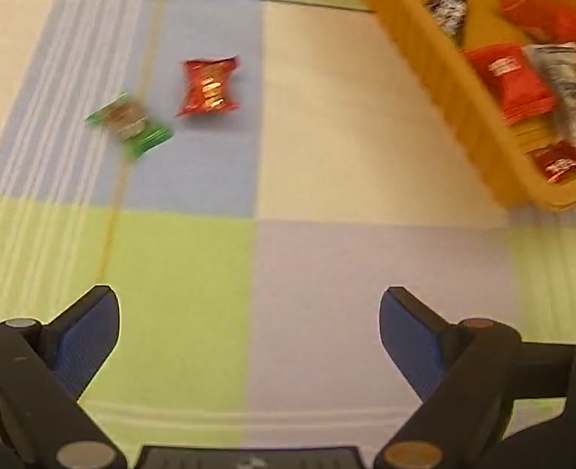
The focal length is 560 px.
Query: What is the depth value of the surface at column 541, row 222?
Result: In camera coordinates, the surface at column 541, row 222 has a depth of 31.4 cm.
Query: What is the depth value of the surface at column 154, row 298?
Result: In camera coordinates, the surface at column 154, row 298 has a depth of 25.7 cm.
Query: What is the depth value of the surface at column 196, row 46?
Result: In camera coordinates, the surface at column 196, row 46 has a depth of 33.4 cm.
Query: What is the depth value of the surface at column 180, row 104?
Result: In camera coordinates, the surface at column 180, row 104 has a depth of 31.1 cm.
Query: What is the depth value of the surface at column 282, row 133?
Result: In camera coordinates, the surface at column 282, row 133 has a depth of 31.3 cm.
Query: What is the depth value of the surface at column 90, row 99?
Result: In camera coordinates, the surface at column 90, row 99 has a depth of 30.3 cm.
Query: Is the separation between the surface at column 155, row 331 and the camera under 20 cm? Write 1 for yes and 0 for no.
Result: 0
